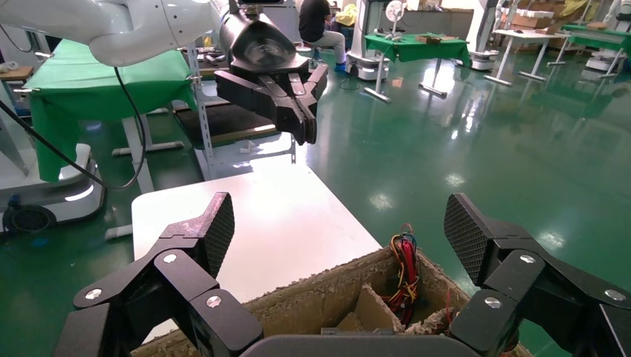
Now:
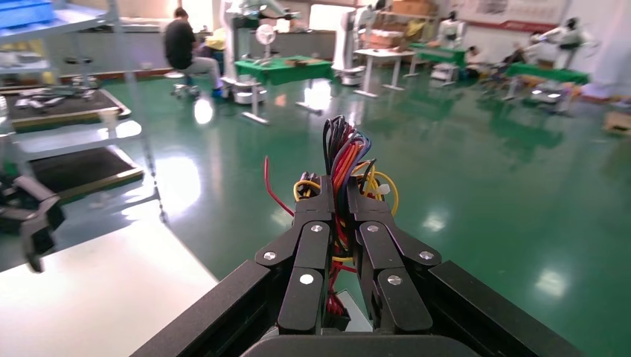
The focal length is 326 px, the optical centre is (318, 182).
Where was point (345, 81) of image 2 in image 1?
[475, 65]
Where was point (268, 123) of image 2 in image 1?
[389, 100]
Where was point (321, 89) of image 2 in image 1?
[446, 72]
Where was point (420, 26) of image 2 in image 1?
[581, 4]
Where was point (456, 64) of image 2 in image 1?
[624, 52]
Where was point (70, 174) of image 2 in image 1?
[224, 122]
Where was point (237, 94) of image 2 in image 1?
[362, 70]
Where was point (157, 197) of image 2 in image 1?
[292, 152]
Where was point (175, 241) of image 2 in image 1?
[326, 185]
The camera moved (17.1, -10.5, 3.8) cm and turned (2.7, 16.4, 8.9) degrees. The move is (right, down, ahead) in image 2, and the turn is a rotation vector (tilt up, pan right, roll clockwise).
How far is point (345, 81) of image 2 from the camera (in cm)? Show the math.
Match in image 1: (475, 65)
Lens distortion: small
Without the rotation = (475, 65) rotated by (-2.7, -16.4, -8.9) degrees = (354, 77)
Shift in x = 354 - 345 = 9 px, too small to triangulate
Depth by eye ≈ 577.5 cm
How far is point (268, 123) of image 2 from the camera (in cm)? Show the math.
Match in image 1: (389, 100)
Lens distortion: small
Without the rotation = (389, 100) rotated by (-2.7, -16.4, -8.9) degrees = (283, 115)
Shift in x = 283 - 268 = 15 px
Pixels from centre = 283 - 318 = -35 px
Depth = (focal length · move right - pixels from centre · move ahead) / shift = (326 · 17.1 - (-35) · 3.8) / 15 = (5574.6 - (-133)) / 15 = 5707.6 / 15 = 380.5 cm
